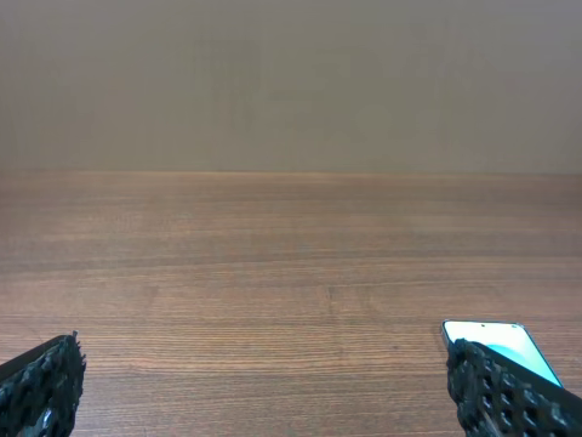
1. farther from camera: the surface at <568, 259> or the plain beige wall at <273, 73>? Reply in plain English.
Looking at the surface at <568, 259> and the plain beige wall at <273, 73>, the one further back is the plain beige wall at <273, 73>.
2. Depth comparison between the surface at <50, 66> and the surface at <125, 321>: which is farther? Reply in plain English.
In this photo, of the surface at <50, 66> and the surface at <125, 321>, the more distant one is the surface at <50, 66>.
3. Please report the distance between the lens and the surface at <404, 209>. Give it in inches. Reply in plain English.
Measured from the camera, the surface at <404, 209> is 21.3in away.
